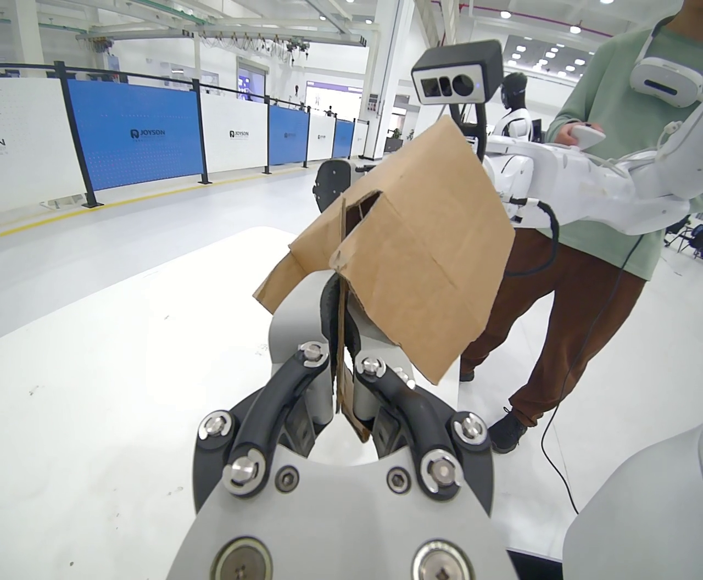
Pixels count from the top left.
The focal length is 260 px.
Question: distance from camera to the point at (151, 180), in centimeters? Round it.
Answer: I'd estimate 273 cm.

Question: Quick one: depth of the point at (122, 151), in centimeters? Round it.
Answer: Depth: 240 cm.

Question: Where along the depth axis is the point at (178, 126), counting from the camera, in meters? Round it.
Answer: Roughly 2.77 m from the viewpoint.

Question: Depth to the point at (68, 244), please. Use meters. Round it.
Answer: Estimated at 1.70 m.

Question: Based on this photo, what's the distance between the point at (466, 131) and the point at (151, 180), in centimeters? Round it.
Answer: Looks like 347 cm.

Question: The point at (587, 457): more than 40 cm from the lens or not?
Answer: yes

